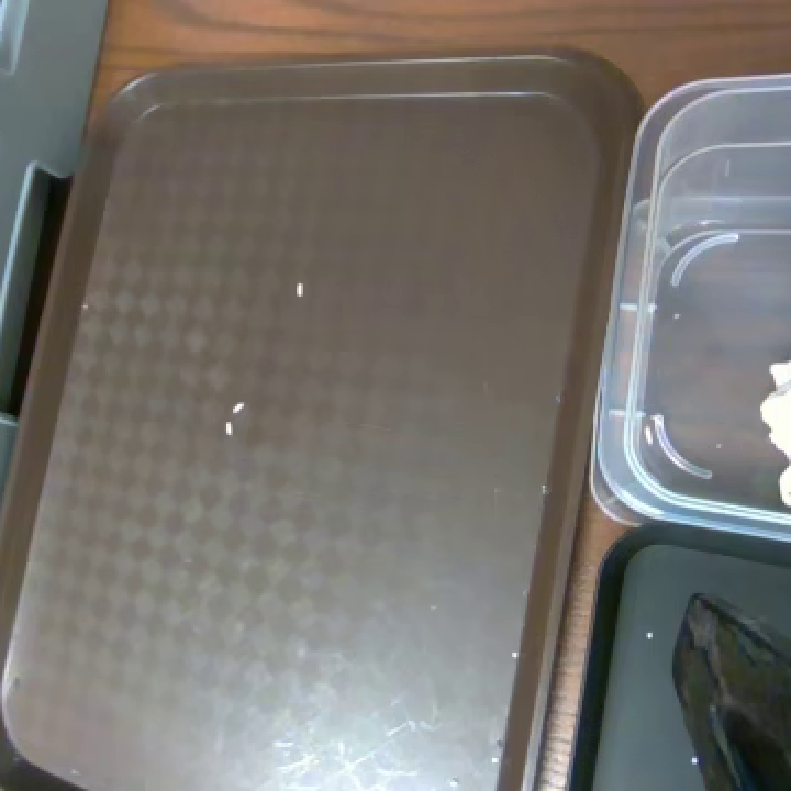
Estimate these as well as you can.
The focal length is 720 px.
[INFO] the brown tray at (269,618) horizontal side vs hand: Left
[INFO] forward distance from the gripper tips along the gripper's pointing direction to the brown tray at (269,618): 194 millimeters
